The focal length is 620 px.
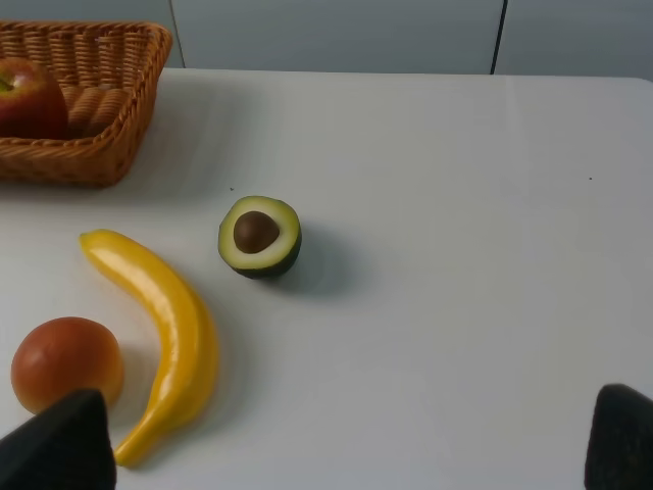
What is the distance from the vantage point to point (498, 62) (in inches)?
27.64

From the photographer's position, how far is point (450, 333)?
17.35 inches

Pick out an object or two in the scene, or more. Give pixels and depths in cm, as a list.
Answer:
- basket (98, 154): 47.9 cm

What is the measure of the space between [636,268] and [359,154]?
24.4 cm

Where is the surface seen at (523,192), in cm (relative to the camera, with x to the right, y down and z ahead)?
(16.6, -4.7, 53.2)

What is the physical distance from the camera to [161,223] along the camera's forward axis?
19.98 inches

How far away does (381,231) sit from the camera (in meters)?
0.50

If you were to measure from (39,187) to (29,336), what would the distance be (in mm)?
195

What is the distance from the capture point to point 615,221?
512 mm

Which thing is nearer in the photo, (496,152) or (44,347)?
(44,347)

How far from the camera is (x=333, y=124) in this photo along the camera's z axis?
1.937 feet

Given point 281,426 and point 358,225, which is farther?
point 358,225

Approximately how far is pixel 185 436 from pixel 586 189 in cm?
38.0

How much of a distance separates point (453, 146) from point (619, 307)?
202 mm

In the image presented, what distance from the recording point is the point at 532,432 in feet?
1.29

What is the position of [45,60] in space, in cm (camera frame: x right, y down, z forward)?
(-27.4, -18.0, 60.7)

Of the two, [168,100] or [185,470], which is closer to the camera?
[185,470]

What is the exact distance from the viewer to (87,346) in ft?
1.25
